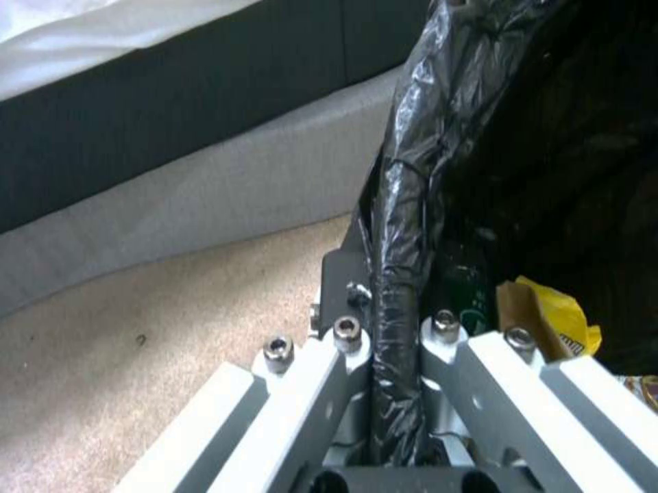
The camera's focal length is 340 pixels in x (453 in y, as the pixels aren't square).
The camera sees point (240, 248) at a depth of 610 mm.
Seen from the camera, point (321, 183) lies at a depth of 574 mm.
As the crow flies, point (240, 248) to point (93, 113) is 277 mm.
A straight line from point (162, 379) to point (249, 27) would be 384 mm long.
